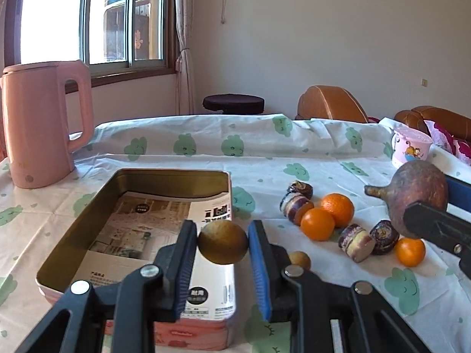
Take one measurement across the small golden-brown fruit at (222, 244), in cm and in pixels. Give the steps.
Real span ≈ 2.4 cm
Edge pixels: (222, 219), (222, 264)
Span in the image = 264 − 219 = 45 px
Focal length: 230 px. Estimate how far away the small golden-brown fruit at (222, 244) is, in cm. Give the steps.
Depth = focal length × real span ÷ span in the image = 230 × 2.4 ÷ 45 = 12.3 cm
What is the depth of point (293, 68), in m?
2.289
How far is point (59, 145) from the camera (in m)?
0.339
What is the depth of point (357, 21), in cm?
186.7
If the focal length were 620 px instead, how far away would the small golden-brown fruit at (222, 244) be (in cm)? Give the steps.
Depth = focal length × real span ÷ span in the image = 620 × 2.4 ÷ 45 = 33.1 cm
